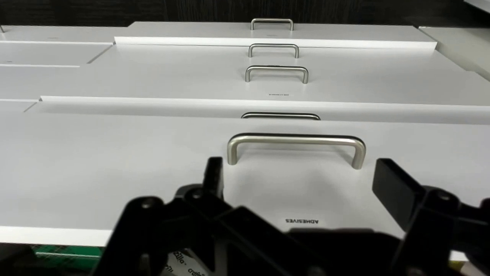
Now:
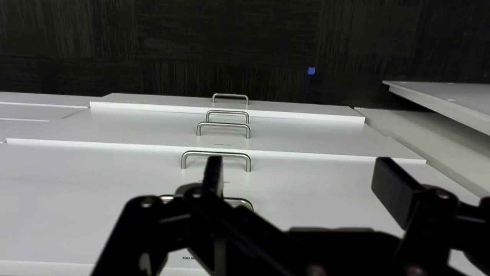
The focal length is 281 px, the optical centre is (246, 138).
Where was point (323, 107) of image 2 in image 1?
[382, 30]
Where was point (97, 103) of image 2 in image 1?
[123, 38]
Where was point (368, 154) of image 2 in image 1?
[454, 101]
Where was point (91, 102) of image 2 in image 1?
[116, 37]
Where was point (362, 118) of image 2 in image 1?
[433, 43]
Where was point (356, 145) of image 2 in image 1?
[435, 87]
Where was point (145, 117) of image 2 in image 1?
[179, 55]
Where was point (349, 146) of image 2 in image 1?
[427, 90]
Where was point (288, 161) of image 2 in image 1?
[359, 115]
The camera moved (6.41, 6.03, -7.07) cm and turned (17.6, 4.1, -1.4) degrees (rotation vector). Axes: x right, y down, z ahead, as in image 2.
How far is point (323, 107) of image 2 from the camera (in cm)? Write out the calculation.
Same point in image 1: (382, 30)
Lens distortion: small
With the camera's turn undone = (382, 30) rotated by (-17.6, -4.1, 1.4) degrees = (352, 126)
Shift in x = 352 - 323 = 29 px
Pixels from centre = 352 - 246 = 106 px
Depth = (focal length * move right - pixels from centre * move ahead) / shift = (281 * 6.41 - 106 * (-7.07)) / 29 = (1801.21 - (-749.42)) / 29 = 2550.63 / 29 = 88.0 cm
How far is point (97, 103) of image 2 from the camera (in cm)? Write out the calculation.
Same point in image 1: (123, 38)
Lens distortion: small
With the camera's turn undone = (123, 38) rotated by (-17.6, -4.1, 1.4) degrees = (108, 123)
Shift in y = 123 - 103 = 20 px
Pixels from centre = 123 - 138 = -15 px
Depth = (focal length * move down - pixels from centre * move ahead) / shift = (281 * 6.03 - (-15) * (-7.07)) / 20 = (1694.43 - 106.05) / 20 = 1588.38 / 20 = 79.4 cm
